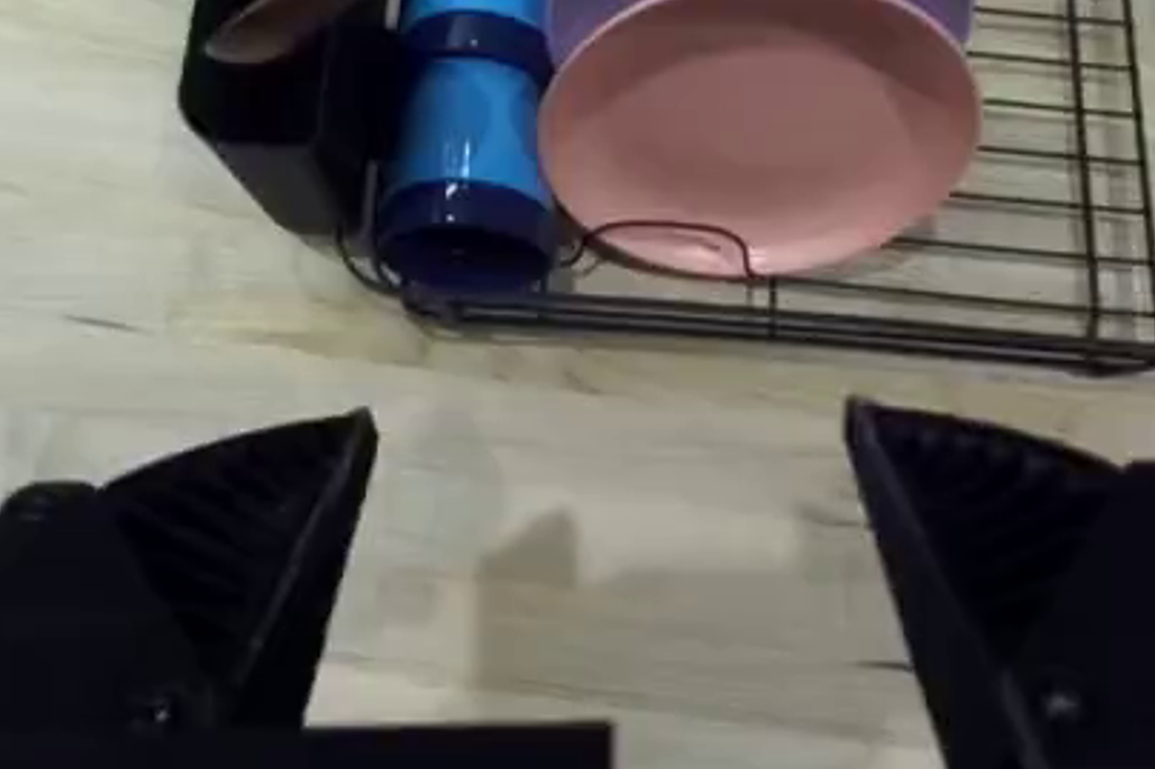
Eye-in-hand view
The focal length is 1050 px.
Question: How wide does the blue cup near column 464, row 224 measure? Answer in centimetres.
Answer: 6.3 cm

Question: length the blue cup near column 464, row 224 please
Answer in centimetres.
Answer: 10.3 cm

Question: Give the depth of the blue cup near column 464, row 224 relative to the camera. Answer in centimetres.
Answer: 41.7 cm

